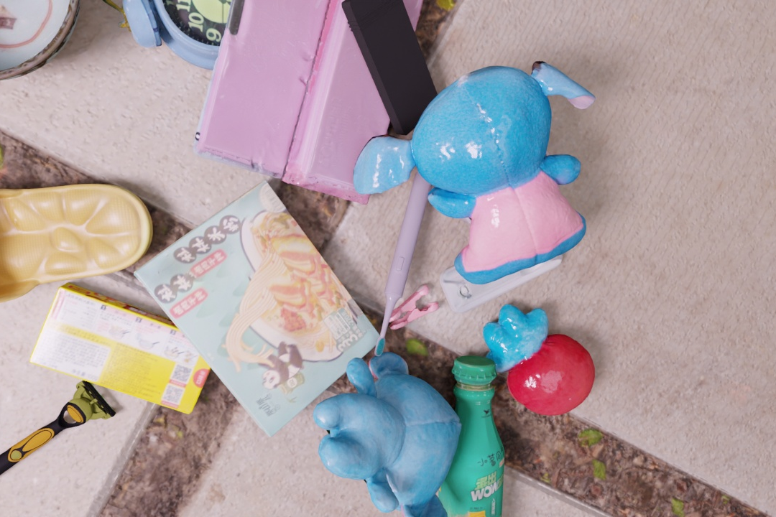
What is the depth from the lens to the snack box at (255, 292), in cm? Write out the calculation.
Edges: (197, 226), (326, 389)
Physical size across the view ≈ 19.6 cm
Size in the image = √((326 − 197)² + (389 − 226)²) = 208 px
Focal length ≈ 660 px
Distance = focal length × physical size / size in the image = 660 × 19.6 / 208 = 62.2 cm
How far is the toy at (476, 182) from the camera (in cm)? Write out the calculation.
Edges: (354, 173), (580, 173)
Physical size across the view ≈ 20.2 cm
Size in the image = 580 − 354 = 226 px
Distance = focal length × physical size / size in the image = 660 × 20.2 / 226 = 59.0 cm
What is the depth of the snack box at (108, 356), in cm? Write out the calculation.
Edges: (44, 320), (205, 379)
Physical size across the view ≈ 16.0 cm
Size in the image = √((205 − 44)² + (379 − 320)²) = 171 px
Distance = focal length × physical size / size in the image = 660 × 16.0 / 171 = 61.8 cm
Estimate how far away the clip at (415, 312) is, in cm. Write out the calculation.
Edges: (389, 327), (438, 302)
Physical size across the view ≈ 5.6 cm
Size in the image = √((438 − 389)² + (327 − 302)²) = 55 px
Distance = focal length × physical size / size in the image = 660 × 5.6 / 55 = 67.2 cm
